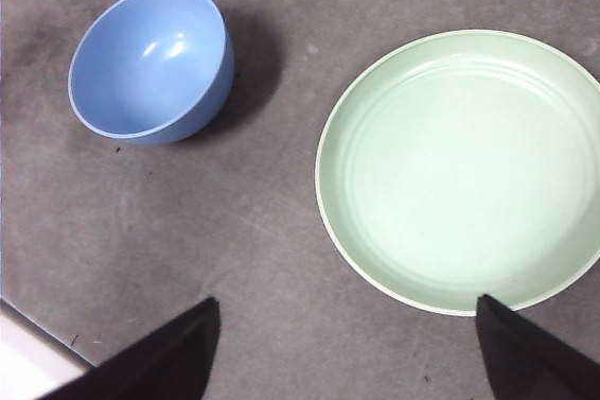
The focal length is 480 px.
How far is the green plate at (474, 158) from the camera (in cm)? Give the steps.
Real size ~ 19.8 cm
Edge pixels: (473, 30), (473, 313)
Size in the image = 313 - 30 = 283 px
Distance from the camera = focal length * real size / size in the image = 480 * 19.8 / 283 = 33.6 cm
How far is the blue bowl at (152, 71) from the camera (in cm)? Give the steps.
Real size ~ 13.2 cm
Edge pixels: (71, 64), (233, 64)
Size in the image = 233 - 71 = 162 px
Distance from the camera = focal length * real size / size in the image = 480 * 13.2 / 162 = 39.1 cm
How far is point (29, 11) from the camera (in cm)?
49.8
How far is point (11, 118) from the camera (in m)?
0.457
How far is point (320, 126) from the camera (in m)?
0.379
